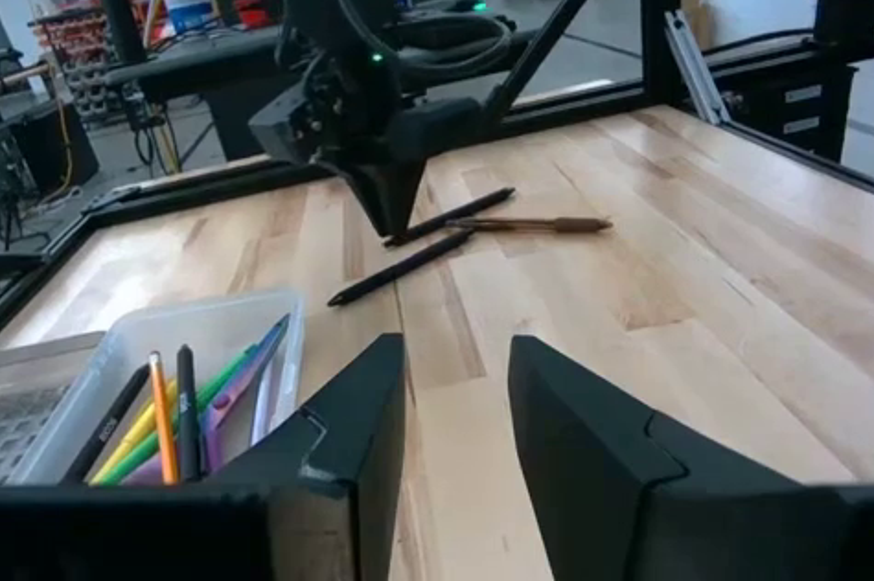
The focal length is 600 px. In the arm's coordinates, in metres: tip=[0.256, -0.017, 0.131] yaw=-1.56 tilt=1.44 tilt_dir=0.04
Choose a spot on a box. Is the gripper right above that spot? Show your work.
Box: at (207, 317)
Spot straight below the gripper: below the picture
Gap right in the picture ≈ -0.188 m
Gap up in the picture ≈ 0.279 m
Picture right, in the arm's axes = (cos(yaw), sin(yaw)) = (cos(-1.56), sin(-1.56)) = (0.011, -1.000)
Picture up, in the arm's axes = (-sin(yaw), cos(yaw)) = (1.000, 0.011)
Move = gap right * picture right + gap up * picture up = -0.188 * (0.011, -1.000) + 0.279 * (1.000, 0.011) = (0.277, 0.191) m
New position = tip + move = (0.256, -0.017) + (0.277, 0.191) = (0.533, 0.174) m
Distance to move = sqrt(0.277^2 + 0.191^2) = 0.336 m
Lined up (within 0.02 m)? 0.336 >= 0.02, so no
